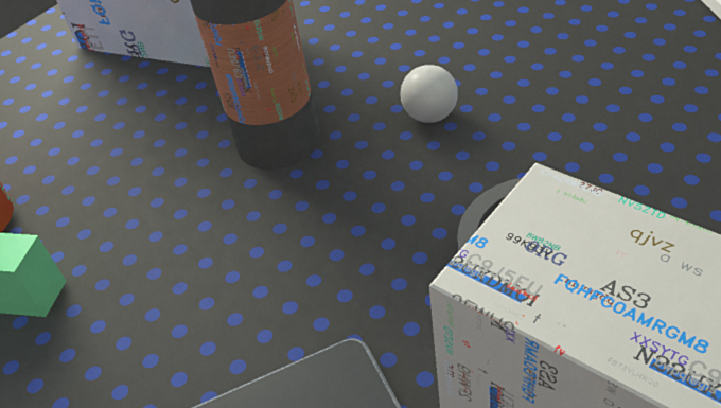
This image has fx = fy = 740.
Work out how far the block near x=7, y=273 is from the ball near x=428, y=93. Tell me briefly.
Close to 279 mm.

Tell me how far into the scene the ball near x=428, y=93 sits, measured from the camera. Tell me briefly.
Its depth is about 497 mm.

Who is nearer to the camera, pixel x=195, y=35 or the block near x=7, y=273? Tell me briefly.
Closer: the block near x=7, y=273

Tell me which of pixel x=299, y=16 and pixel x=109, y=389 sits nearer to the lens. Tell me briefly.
The nearer one is pixel x=109, y=389.

